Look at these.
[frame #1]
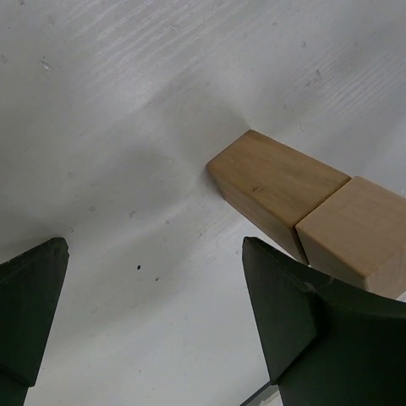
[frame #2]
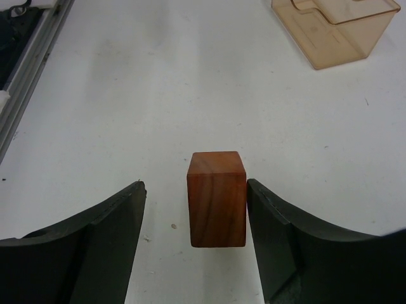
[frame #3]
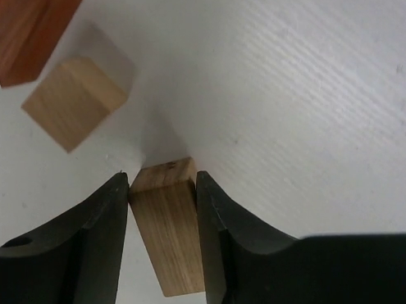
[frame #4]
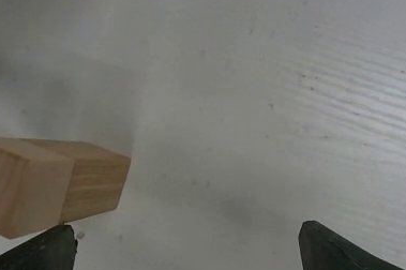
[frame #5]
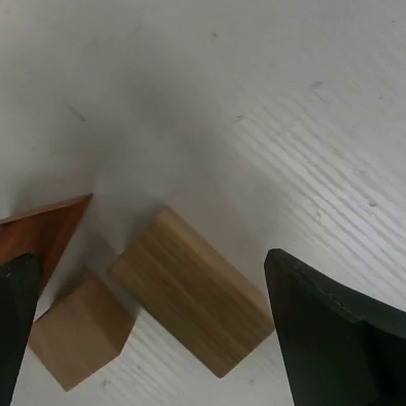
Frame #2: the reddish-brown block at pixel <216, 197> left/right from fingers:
12 mm to the right
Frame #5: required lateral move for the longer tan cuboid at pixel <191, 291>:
right
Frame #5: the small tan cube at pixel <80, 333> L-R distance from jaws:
28 mm to the left
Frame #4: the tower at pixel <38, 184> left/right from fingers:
54 mm to the left
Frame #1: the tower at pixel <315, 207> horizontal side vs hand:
right
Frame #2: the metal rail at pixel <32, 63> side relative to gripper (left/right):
left
